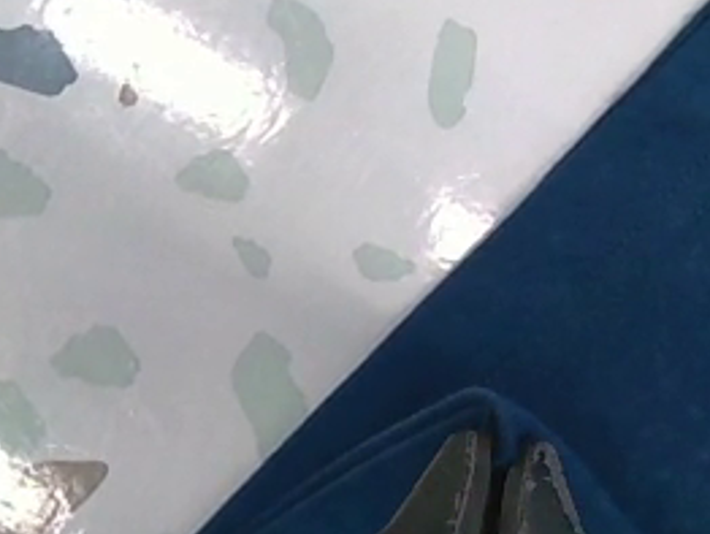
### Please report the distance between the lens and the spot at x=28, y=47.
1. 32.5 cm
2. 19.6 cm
2.

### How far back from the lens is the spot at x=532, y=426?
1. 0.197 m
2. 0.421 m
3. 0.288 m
1.

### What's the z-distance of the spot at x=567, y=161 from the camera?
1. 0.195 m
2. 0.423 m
1.

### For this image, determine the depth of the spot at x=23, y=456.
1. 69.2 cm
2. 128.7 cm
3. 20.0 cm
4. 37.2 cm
3.

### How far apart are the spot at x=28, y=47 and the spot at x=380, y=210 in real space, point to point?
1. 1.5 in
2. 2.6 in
2.

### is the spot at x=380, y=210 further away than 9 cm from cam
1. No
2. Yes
2.

